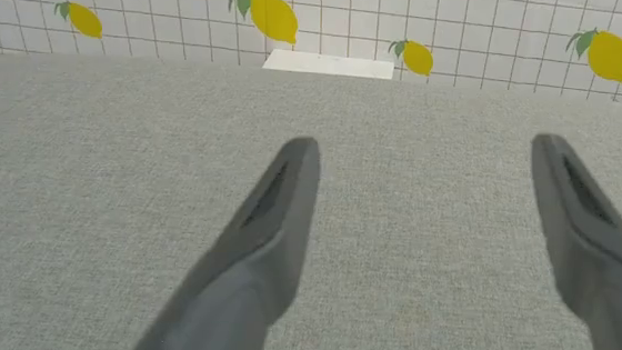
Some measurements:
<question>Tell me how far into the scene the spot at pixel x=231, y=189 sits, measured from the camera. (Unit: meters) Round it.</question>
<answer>Roughly 0.32 m</answer>
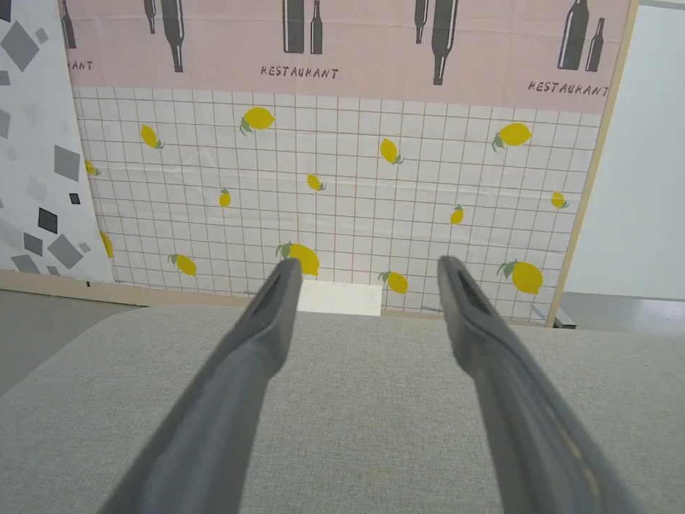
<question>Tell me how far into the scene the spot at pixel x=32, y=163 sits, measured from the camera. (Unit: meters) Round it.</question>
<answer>Roughly 0.95 m</answer>
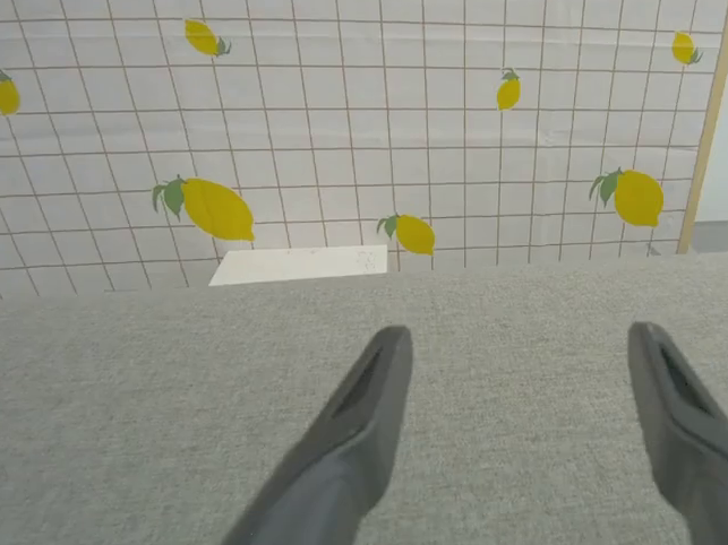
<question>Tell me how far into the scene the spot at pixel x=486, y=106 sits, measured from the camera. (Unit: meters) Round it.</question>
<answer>Roughly 0.74 m</answer>
